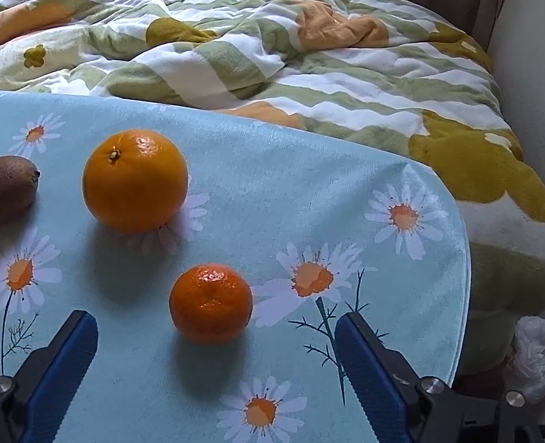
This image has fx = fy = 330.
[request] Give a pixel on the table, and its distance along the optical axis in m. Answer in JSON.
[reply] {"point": [348, 194], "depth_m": 0.206}
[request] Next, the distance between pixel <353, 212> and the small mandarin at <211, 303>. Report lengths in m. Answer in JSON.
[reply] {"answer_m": 0.107}
